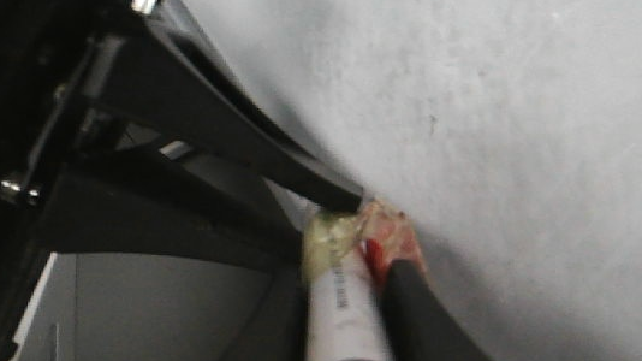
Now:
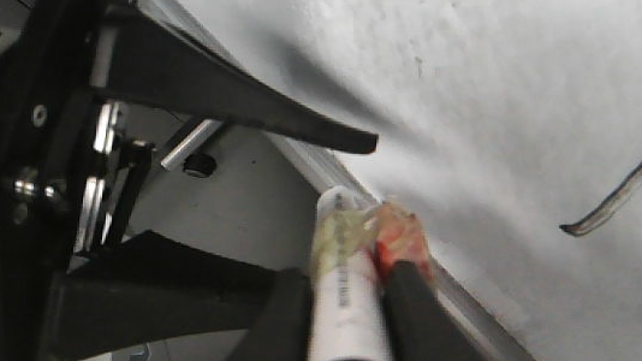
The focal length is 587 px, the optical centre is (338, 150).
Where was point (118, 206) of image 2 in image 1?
moved
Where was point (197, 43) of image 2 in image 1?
moved
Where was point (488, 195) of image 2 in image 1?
[476, 263]
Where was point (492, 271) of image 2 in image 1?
hidden
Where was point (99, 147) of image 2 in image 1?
moved
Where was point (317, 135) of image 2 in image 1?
moved
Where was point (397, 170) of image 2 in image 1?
hidden
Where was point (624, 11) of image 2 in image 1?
out of view
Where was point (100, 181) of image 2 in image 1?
moved
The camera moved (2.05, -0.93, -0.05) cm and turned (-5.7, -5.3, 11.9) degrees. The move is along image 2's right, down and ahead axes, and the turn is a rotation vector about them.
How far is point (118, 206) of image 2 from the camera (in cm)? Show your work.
Match in image 1: it moved, so can't triangulate
Estimated depth: about 19.4 cm
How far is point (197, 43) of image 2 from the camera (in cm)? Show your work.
Match in image 1: it moved, so can't triangulate
Estimated depth: about 16.0 cm
